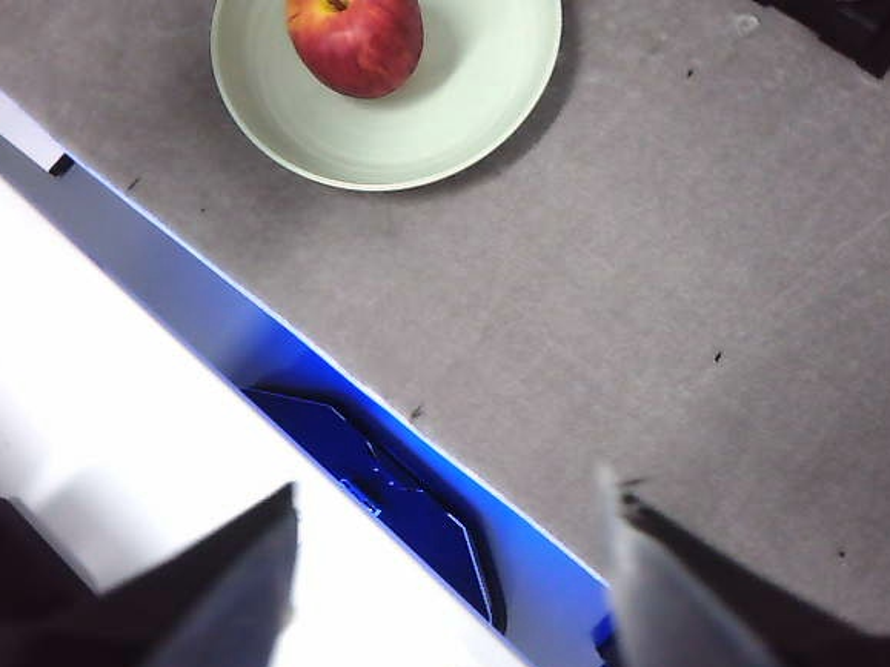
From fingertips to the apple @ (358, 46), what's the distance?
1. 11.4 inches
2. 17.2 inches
1
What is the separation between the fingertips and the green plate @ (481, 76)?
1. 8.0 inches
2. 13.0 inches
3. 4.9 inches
2
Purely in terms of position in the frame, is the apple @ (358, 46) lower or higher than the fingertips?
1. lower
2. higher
2
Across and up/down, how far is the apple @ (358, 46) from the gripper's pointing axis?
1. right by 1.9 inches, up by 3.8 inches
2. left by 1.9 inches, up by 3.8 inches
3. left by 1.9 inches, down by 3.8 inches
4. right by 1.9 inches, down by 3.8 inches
2
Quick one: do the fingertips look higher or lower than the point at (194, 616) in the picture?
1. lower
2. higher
2
